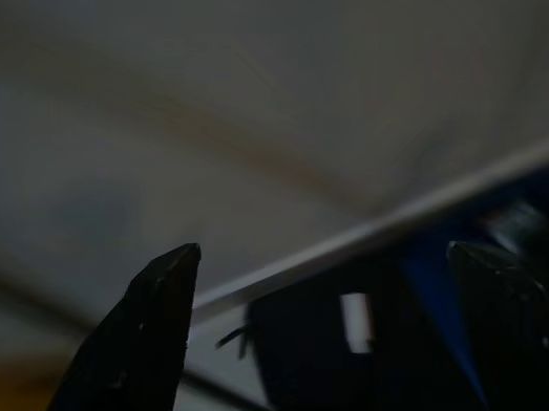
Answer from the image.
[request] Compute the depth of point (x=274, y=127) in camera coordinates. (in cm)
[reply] 38.7cm.
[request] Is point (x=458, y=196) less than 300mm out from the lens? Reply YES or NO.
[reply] NO.
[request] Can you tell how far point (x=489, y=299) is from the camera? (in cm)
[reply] 8.6cm.
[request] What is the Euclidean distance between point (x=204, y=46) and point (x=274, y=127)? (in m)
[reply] 0.110m.
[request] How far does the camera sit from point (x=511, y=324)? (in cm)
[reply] 7.7cm.
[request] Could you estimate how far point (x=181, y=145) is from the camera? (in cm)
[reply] 37.2cm.
